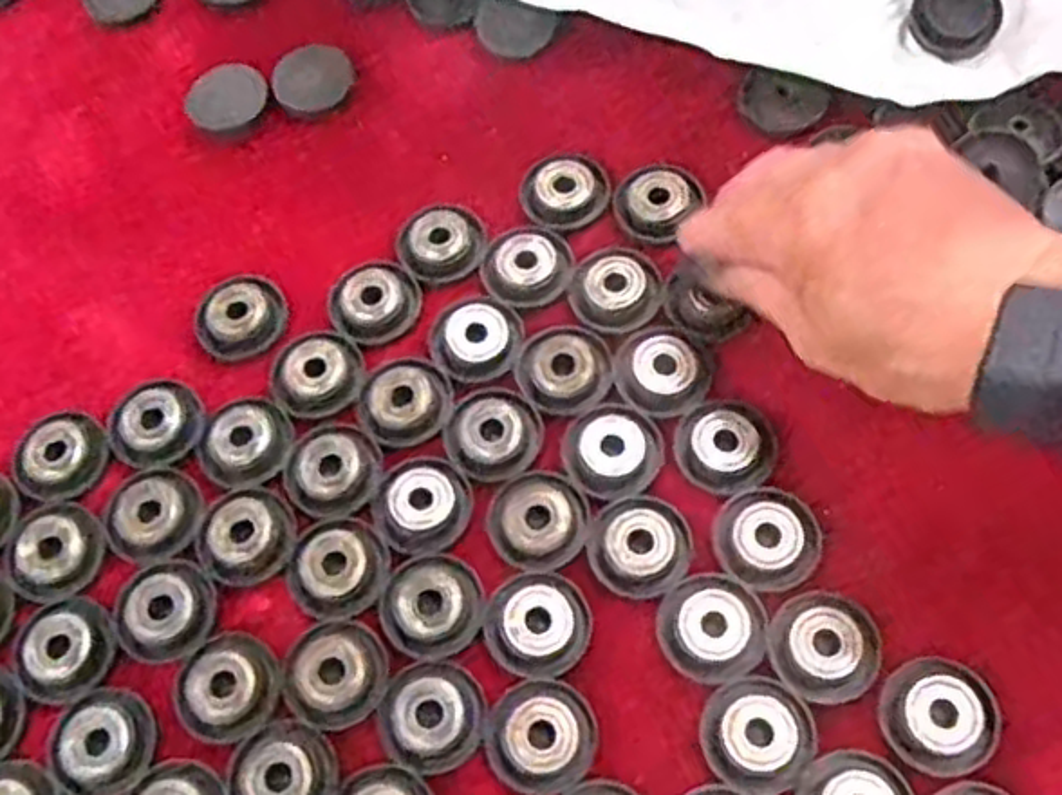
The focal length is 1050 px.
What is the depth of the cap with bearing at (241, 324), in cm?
38.3
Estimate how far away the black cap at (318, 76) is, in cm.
42.3
